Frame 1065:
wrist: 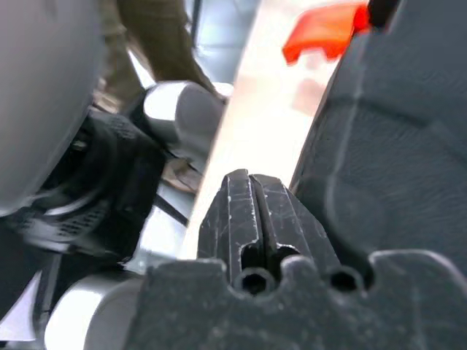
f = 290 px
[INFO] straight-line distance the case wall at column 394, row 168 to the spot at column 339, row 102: 3.5 centimetres
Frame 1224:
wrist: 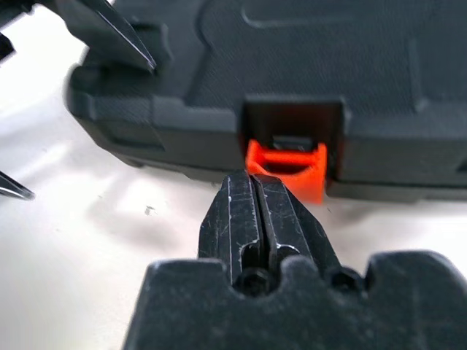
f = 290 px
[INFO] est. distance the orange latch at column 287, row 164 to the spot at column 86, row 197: 13.2 centimetres
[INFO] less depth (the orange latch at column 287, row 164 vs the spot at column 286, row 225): the spot at column 286, row 225
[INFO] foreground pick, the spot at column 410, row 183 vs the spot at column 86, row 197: the spot at column 410, row 183
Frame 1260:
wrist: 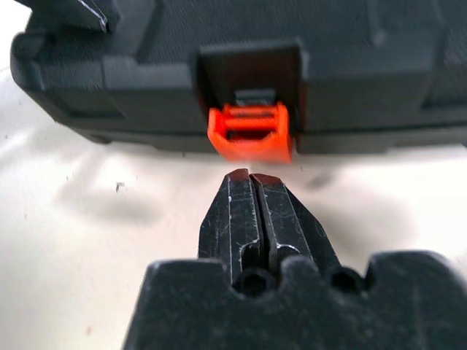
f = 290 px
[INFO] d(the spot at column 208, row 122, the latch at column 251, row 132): 2.0 centimetres
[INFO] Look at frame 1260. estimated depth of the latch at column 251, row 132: 10.4 centimetres
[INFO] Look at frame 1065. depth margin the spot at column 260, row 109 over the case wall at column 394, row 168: 7.8 centimetres
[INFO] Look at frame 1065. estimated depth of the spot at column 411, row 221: 9.2 centimetres
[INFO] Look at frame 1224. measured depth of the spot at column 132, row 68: 14.8 centimetres
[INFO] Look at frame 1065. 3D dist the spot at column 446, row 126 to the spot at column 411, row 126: 1.3 centimetres
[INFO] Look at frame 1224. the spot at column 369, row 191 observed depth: 13.3 centimetres
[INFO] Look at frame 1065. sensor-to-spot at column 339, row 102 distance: 12.0 centimetres
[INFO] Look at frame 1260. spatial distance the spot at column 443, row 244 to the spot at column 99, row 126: 15.7 centimetres
